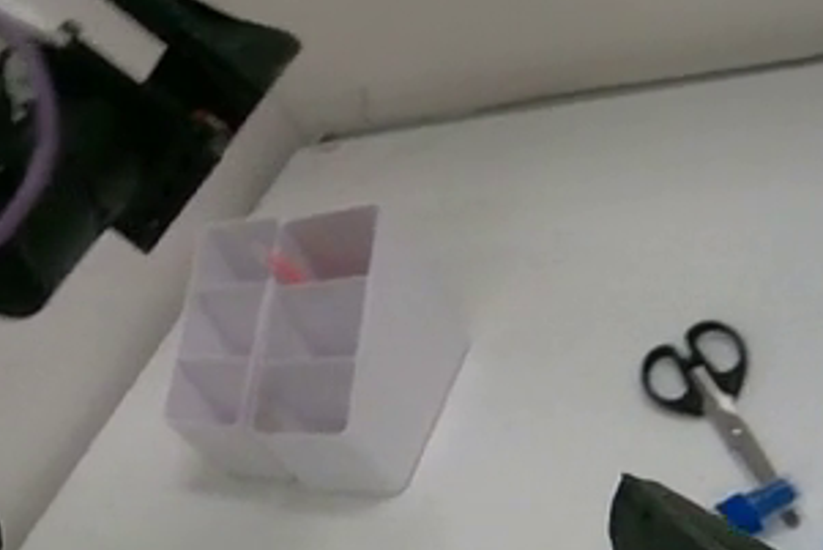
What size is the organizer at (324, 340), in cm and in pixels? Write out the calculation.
Physical size ≈ 19.1 cm
Edge pixels: (298, 480), (345, 211)
Size in the image = sqrt((345 - 298)^2 + (480 - 211)^2) = 273 px
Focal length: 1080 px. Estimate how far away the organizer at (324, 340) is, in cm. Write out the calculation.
Distance from the camera = focal length * physical size / size in the image = 1080 * 19.1 / 273 = 75.6 cm
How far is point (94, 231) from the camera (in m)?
0.490
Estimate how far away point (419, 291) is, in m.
0.744
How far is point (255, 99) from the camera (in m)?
0.510
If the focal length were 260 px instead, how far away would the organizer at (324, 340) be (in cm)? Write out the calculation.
Distance from the camera = focal length * physical size / size in the image = 260 * 19.1 / 273 = 18.2 cm
